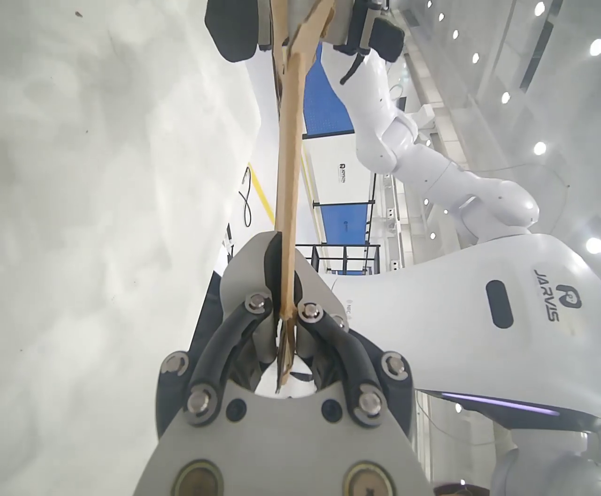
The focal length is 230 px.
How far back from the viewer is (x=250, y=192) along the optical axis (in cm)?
186.0

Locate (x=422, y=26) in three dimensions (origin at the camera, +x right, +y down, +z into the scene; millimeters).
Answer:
(3328, -5547, 5008)

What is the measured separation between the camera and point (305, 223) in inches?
145.90

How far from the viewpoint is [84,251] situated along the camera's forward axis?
7.82 inches

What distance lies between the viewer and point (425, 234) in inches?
197.96

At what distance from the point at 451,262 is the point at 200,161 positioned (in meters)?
0.462

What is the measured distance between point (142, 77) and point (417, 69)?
23.787 feet

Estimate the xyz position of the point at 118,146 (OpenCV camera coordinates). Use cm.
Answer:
(-17.9, -11.2, 22.8)

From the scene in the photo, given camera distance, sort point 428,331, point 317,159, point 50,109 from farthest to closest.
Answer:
point 317,159 > point 428,331 > point 50,109

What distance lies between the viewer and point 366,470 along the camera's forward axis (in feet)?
0.151

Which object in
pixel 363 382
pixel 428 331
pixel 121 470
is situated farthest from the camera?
pixel 428 331

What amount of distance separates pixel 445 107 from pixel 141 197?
6842 mm

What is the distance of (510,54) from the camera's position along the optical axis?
334.5 cm

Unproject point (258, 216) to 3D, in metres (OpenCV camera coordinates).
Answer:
(-0.253, -0.320, 2.027)

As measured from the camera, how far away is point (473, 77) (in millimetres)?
4276

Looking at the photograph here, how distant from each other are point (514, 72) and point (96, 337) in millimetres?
6038

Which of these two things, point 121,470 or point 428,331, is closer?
point 121,470

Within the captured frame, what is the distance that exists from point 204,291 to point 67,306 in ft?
0.677

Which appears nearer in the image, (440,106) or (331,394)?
(331,394)

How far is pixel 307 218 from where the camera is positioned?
3821mm

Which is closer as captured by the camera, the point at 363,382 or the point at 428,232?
the point at 363,382

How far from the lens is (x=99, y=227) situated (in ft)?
0.697

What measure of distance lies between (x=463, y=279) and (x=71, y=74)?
0.541 m
